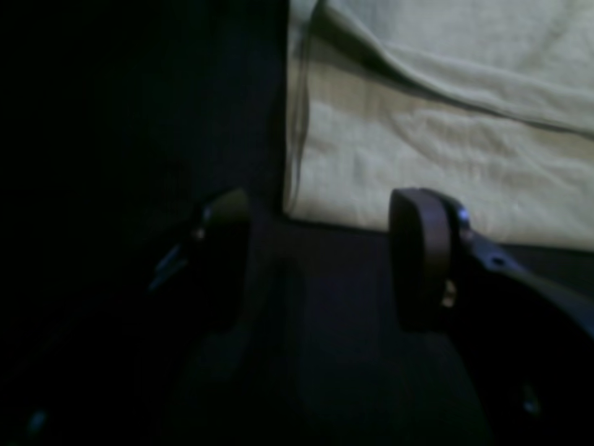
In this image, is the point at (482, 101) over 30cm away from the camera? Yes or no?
No

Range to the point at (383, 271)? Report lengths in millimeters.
About 176mm from the camera.

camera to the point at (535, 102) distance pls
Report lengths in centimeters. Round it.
The depth is 21cm.

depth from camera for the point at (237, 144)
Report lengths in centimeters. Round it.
I'd estimate 19cm.

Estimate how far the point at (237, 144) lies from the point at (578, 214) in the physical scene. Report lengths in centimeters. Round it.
approx 21cm

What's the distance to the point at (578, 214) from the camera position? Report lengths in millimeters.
About 199mm from the camera.

